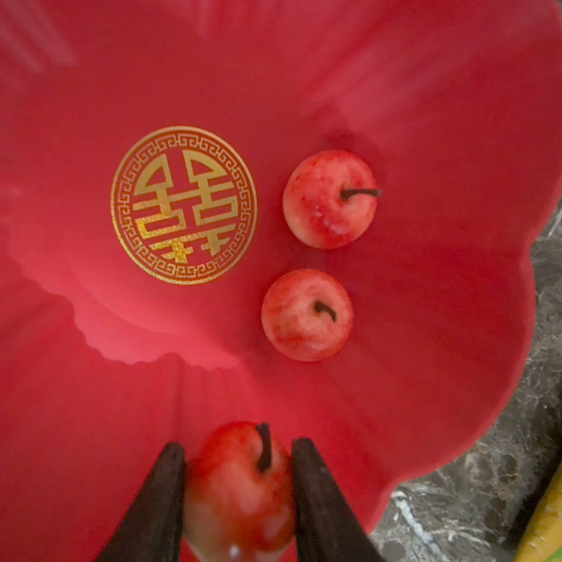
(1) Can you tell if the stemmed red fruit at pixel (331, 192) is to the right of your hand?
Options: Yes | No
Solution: Yes
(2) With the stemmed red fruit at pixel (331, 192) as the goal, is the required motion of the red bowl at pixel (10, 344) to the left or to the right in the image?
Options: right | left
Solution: right
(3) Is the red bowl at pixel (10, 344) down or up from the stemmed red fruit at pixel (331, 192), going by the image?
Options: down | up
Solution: down
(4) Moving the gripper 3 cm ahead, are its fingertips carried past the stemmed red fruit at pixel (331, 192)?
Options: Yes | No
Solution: No
